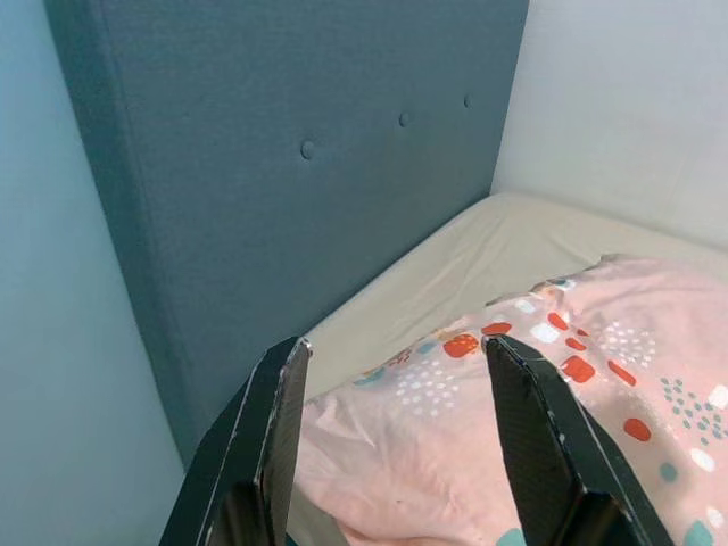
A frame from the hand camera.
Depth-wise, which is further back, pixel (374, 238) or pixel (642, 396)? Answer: pixel (374, 238)
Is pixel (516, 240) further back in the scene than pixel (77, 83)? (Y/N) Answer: Y
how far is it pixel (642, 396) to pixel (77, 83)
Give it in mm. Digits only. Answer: 552
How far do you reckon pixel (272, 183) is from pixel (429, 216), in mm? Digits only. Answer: 443
